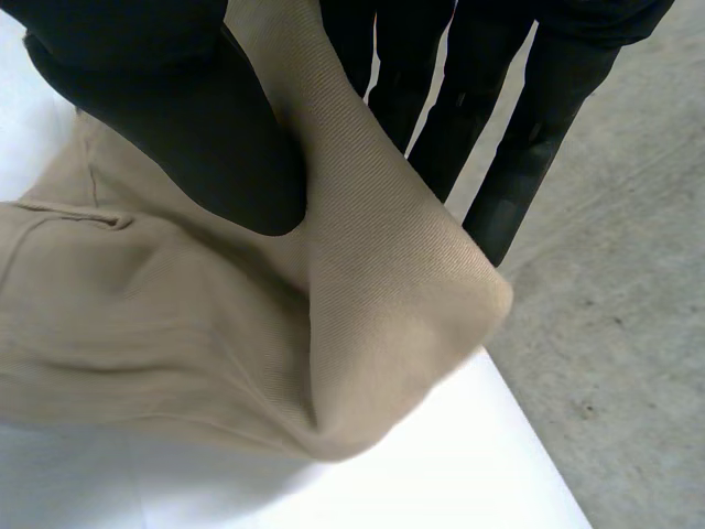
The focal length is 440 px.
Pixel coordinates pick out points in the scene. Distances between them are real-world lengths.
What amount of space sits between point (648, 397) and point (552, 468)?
147mm

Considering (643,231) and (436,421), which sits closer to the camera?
(436,421)

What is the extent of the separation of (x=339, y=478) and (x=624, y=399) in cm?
45.2

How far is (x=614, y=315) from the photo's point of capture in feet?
1.810

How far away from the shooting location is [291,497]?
0.713ft

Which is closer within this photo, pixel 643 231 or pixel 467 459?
pixel 467 459

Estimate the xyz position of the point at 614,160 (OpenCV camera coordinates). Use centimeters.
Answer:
(35.3, -13.4, 57.2)

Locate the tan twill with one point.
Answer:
(364, 277)

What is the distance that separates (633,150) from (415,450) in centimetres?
49.0

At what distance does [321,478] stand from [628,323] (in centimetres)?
47.8

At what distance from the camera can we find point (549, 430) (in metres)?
0.577

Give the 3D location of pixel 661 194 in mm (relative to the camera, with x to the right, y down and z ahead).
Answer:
(392, -83, 538)

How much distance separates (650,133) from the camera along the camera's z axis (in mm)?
552

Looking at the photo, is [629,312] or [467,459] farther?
[629,312]

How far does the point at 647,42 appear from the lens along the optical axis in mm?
566

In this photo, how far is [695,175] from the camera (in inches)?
20.51

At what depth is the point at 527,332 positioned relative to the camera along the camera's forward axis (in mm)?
608

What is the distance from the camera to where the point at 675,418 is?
1.658 feet
